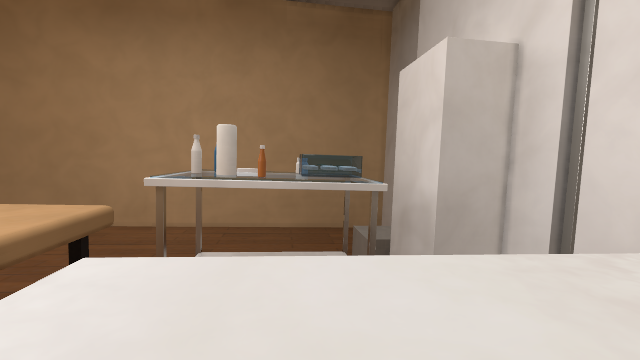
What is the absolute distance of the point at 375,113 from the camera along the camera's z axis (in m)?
3.728

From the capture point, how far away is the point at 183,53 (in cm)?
338.4

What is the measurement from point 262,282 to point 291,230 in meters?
3.352

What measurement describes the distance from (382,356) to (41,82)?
4.551 metres

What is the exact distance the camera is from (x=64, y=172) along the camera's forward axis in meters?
3.323

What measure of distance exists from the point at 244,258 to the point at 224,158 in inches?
42.55

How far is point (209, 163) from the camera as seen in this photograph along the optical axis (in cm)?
351.7

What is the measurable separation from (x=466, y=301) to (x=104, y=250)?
317.6cm

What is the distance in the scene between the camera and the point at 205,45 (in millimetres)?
3408

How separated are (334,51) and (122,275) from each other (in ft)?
12.377

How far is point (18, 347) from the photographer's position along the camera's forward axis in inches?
5.97

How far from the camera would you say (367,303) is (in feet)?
0.694

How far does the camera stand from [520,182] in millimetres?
1343

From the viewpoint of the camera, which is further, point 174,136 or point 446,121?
point 174,136

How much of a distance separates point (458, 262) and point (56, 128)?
4.376m

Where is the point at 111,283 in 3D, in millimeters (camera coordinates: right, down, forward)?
(-166, 82, 229)

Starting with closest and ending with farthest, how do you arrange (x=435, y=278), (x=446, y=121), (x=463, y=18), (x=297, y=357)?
1. (x=297, y=357)
2. (x=435, y=278)
3. (x=446, y=121)
4. (x=463, y=18)

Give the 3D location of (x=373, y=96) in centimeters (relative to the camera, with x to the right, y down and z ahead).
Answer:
(68.8, -107.3, 370.8)

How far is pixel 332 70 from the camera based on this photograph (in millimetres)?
3617

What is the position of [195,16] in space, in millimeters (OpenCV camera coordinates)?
(-1454, -1910, 3369)

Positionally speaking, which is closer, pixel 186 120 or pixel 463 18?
pixel 463 18

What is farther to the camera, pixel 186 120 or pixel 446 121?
pixel 186 120

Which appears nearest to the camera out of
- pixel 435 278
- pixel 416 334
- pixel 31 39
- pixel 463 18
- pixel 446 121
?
pixel 416 334
